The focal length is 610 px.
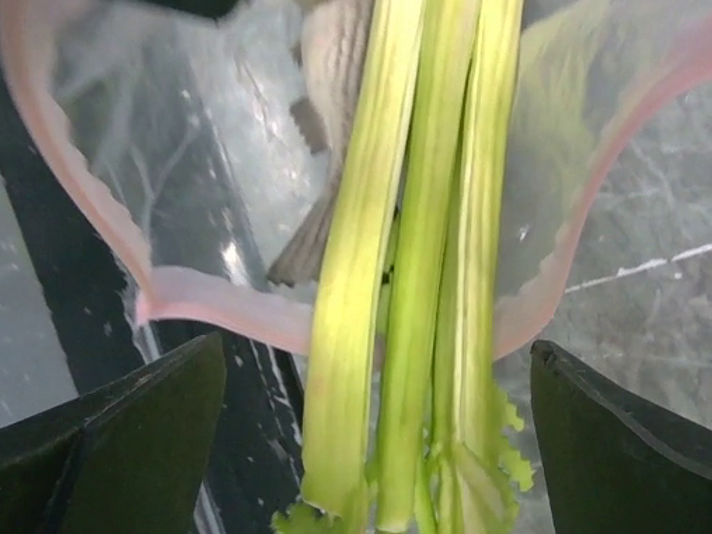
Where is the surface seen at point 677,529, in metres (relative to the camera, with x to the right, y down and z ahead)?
(0.038, 0.031, 0.068)

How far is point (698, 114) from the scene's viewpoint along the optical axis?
0.876 feet

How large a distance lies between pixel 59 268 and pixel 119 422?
276 millimetres

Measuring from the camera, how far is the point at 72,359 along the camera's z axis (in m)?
0.345

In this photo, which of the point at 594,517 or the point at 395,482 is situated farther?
the point at 395,482

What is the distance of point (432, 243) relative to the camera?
0.523ft

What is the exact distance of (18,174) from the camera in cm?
34.3

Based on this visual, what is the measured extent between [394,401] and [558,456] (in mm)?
52

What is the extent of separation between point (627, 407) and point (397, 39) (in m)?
0.106

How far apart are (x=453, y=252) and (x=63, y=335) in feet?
0.872

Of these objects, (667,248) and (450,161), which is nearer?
(450,161)

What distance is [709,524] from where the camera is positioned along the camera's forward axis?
0.060m

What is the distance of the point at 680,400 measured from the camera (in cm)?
27.8

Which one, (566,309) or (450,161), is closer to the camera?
(450,161)

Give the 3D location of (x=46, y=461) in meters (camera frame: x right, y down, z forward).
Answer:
(-0.039, 0.025, 0.079)

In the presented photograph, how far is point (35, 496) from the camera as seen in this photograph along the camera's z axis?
7.6 centimetres

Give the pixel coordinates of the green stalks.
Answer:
(407,224)

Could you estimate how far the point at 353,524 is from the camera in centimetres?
15.6
